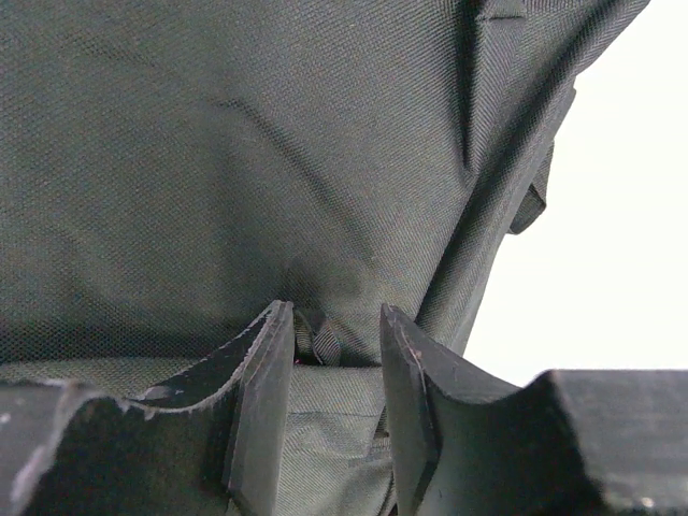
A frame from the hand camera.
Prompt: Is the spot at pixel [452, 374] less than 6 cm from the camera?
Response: no

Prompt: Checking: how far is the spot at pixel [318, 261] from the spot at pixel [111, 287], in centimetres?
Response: A string stretched from the spot at pixel [318, 261] to the spot at pixel [111, 287] would measure 6.2 cm.

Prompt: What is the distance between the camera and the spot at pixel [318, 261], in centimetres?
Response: Seen from the camera, the spot at pixel [318, 261] lies at a depth of 14.3 cm.

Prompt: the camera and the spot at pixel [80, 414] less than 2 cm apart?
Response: no

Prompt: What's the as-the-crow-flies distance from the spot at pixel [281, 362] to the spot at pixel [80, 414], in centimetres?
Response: The actual distance between the spot at pixel [281, 362] and the spot at pixel [80, 414] is close to 8.3 cm.

